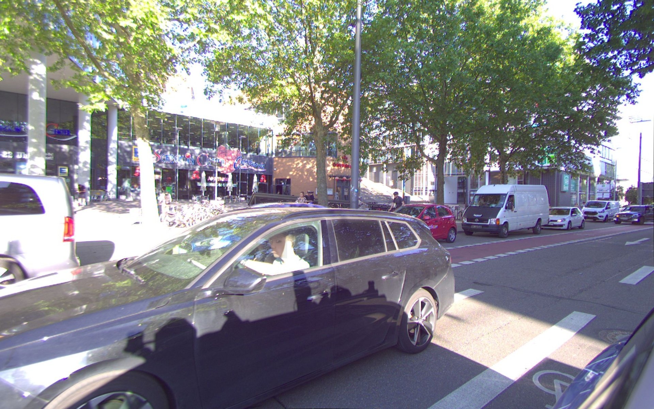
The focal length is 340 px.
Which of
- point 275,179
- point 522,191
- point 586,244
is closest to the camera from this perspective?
point 586,244

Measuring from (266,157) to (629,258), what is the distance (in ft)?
133

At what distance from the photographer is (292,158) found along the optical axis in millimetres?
45440

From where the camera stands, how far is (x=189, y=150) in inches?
1565

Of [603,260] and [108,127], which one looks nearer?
[603,260]

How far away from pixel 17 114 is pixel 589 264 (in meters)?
47.7

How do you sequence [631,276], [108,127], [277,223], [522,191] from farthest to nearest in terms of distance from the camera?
[108,127] > [522,191] > [631,276] > [277,223]

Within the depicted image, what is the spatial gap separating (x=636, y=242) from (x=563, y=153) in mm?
23741

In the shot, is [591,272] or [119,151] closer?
[591,272]

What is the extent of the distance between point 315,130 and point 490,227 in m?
9.99

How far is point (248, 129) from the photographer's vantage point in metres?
44.3

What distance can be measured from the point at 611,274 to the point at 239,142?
3959 cm

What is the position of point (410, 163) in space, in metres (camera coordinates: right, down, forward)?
(8.35, -3.35, 31.97)

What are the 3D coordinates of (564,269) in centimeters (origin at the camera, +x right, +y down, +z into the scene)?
(556, 151, 778)

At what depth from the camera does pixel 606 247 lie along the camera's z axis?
11592 mm

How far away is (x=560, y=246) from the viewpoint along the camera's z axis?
11.9 meters

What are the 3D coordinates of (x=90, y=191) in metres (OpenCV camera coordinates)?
(-21.68, -0.79, 31.53)

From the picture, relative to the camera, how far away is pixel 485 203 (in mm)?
16188

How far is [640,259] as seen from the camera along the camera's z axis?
9.18m

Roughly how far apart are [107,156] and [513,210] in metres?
35.8

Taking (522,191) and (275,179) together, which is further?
(275,179)

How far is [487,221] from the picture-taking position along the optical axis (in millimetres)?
15377

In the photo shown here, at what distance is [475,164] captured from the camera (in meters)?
38.0
